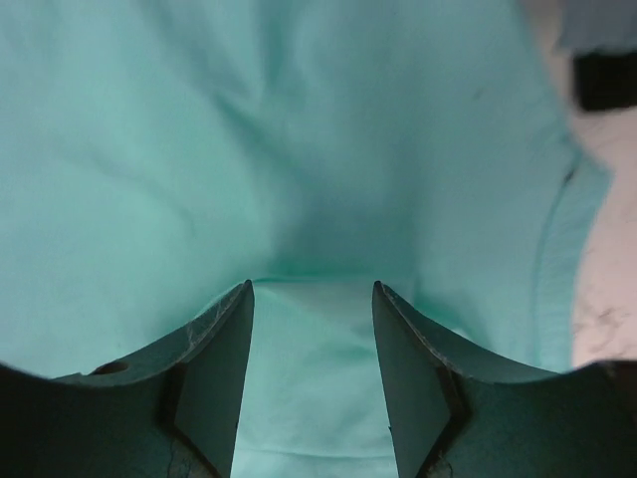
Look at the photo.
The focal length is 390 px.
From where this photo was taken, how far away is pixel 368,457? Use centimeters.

About 20.8 cm from the camera.

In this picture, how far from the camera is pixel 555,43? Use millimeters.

It's about 143 mm away.

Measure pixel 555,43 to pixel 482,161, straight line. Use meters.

It's about 0.049 m.

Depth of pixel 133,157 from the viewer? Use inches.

About 7.1 in from the camera.

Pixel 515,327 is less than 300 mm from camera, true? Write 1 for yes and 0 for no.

1

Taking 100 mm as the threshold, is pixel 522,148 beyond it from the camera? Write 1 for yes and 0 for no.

1

